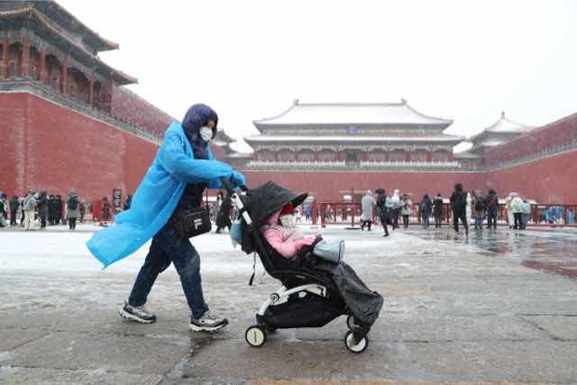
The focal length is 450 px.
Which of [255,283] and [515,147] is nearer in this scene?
[255,283]

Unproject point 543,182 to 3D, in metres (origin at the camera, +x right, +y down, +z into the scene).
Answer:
(14.32, -0.56, 25.41)

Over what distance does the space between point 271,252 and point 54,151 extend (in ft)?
55.6

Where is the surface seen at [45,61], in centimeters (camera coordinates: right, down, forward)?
(-985, -530, 1833)

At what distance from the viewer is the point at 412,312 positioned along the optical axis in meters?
2.88

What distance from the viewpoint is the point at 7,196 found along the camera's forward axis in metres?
15.2

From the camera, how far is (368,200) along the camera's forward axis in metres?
12.9

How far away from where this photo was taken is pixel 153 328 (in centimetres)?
255

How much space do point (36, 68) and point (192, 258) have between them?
61.1 ft

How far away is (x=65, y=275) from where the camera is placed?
14.3 ft

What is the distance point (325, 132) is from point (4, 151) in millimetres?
22965

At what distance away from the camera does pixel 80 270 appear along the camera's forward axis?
15.5 ft

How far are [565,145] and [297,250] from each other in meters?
25.7

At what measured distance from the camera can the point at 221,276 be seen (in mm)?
4387

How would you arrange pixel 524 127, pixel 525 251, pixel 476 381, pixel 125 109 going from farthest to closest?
1. pixel 524 127
2. pixel 125 109
3. pixel 525 251
4. pixel 476 381

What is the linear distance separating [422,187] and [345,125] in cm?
729

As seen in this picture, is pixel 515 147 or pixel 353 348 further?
pixel 515 147

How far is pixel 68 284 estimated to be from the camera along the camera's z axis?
152 inches

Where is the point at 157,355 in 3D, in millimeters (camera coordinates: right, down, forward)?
(-604, 751, 2080)

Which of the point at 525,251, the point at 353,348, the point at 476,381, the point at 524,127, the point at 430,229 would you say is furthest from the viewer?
the point at 524,127

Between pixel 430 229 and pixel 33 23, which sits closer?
pixel 430 229

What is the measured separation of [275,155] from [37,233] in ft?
79.7

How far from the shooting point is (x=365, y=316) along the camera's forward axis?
2129 millimetres
